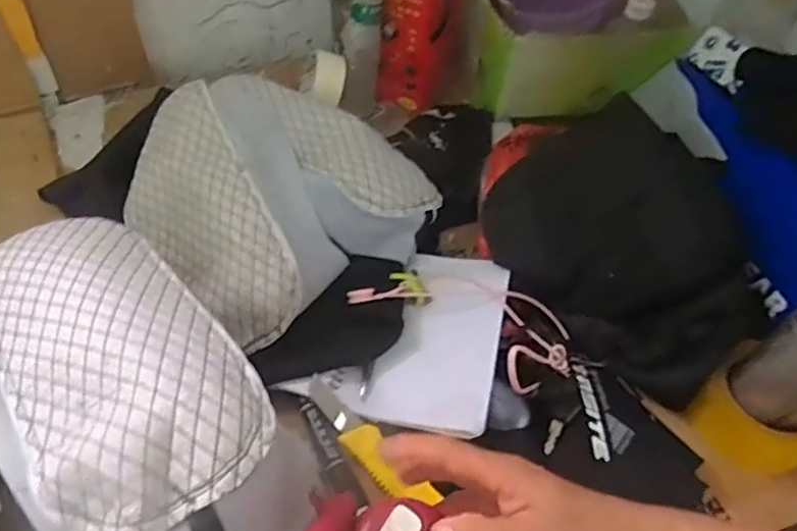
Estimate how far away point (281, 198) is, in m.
0.605
